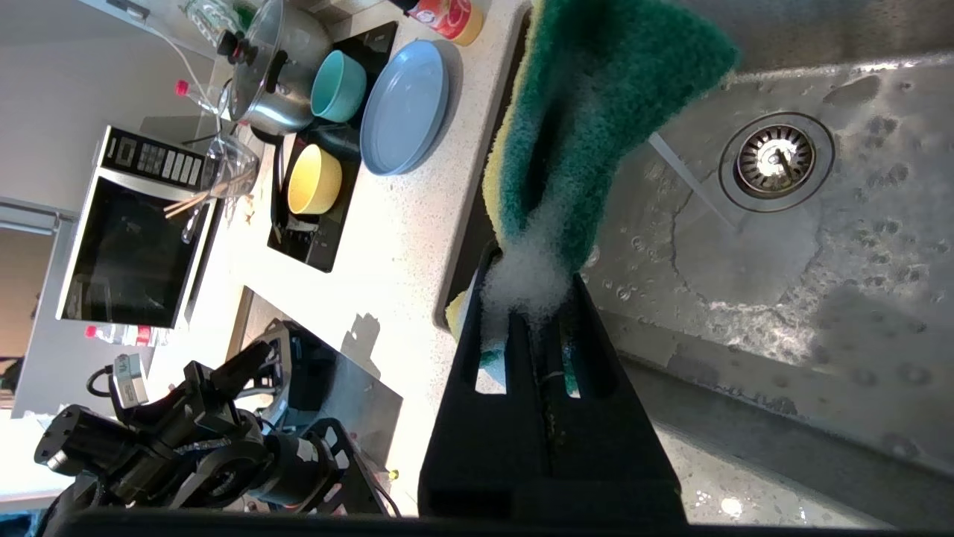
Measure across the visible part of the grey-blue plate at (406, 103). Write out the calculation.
Physical size: about 19.9 cm
Opposite edges: (383, 174), (428, 41)
Apparent size = sqrt((428 - 383)^2 + (174 - 41)^2) = 140 px
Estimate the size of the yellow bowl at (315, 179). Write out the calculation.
Physical size: about 10.8 cm
Opposite edges: (309, 213), (322, 149)
Apparent size = sqrt((322 - 309)^2 + (213 - 149)^2) = 65 px
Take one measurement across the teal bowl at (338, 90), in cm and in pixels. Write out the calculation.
Physical size: about 10.8 cm
Opposite edges: (328, 119), (350, 57)
Apparent size = sqrt((350 - 328)^2 + (119 - 57)^2) = 66 px
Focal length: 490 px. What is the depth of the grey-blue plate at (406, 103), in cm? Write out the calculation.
Distance from the camera = focal length * physical size / apparent size = 490 * 19.9 / 140 = 69.7 cm
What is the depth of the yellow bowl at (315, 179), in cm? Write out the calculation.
Distance from the camera = focal length * physical size / apparent size = 490 * 10.8 / 65 = 81.4 cm
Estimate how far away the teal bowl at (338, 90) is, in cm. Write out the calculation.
Distance from the camera = focal length * physical size / apparent size = 490 * 10.8 / 66 = 80.2 cm
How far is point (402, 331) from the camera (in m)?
0.633
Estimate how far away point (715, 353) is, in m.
0.548
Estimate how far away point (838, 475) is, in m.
0.346
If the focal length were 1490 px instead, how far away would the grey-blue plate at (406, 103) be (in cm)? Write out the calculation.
Distance from the camera = focal length * physical size / apparent size = 1490 * 19.9 / 140 = 211.8 cm
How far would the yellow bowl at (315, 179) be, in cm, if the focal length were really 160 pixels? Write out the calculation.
Distance from the camera = focal length * physical size / apparent size = 160 * 10.8 / 65 = 26.6 cm
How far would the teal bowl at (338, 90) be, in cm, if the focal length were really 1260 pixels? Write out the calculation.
Distance from the camera = focal length * physical size / apparent size = 1260 * 10.8 / 66 = 206.2 cm
